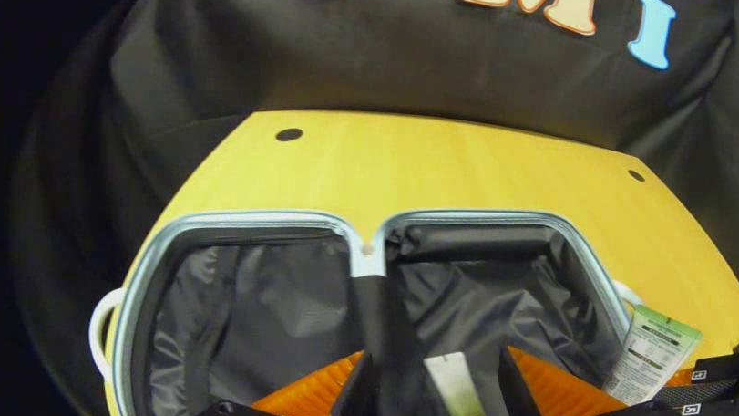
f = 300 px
Along the camera's viewing axis, the spot at pixel column 529, row 79 is 50.7 cm out.
Along the camera's viewing axis, the spot at pixel column 327, row 415 is 7.4 cm out.
Along the camera's viewing axis, the spot at pixel column 302, row 103 is 59.9 cm out.
Along the camera's viewing axis, the spot at pixel column 250, row 250 is 25.8 cm out.
Along the camera's viewing axis, the spot at pixel column 226, row 192 is 39.5 cm out.
Along the camera's viewing axis, the spot at pixel column 196, row 307 is 21.4 cm out.
